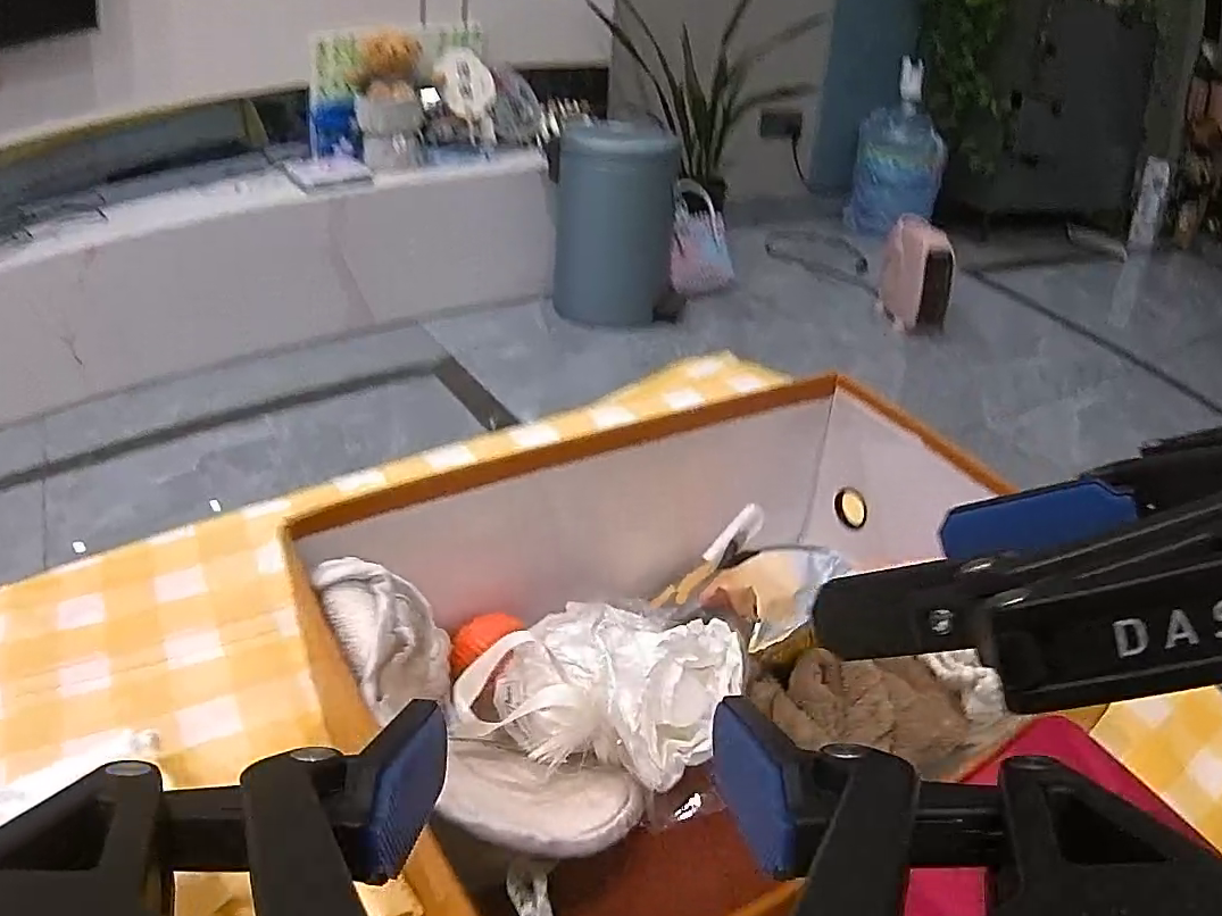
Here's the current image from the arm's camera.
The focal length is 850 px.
> Please state whether the white cloth near 373,621 is down or up from the grey bin near 615,221 in the image frame.
Down.
> Would you say the grey bin near 615,221 is narrower than 40 cm?
Yes.
> Someone wants to drag the crumpled white plastic bag near 633,675 to the brown fuzzy cloth near 861,700. Do they drag it right or left in the picture?
Right.
> Is the grey bin near 615,221 farther from the camera than the brown fuzzy cloth near 861,700? Answer farther if so, closer if not.
Farther.
> Answer farther or closer: relative to the camera, which way must the orange box near 579,484 move to reach the grey bin near 615,221?
Farther.
> Tell me: is the grey bin near 615,221 closer to or farther from the camera than the crumpled white plastic bag near 633,675?
Farther.
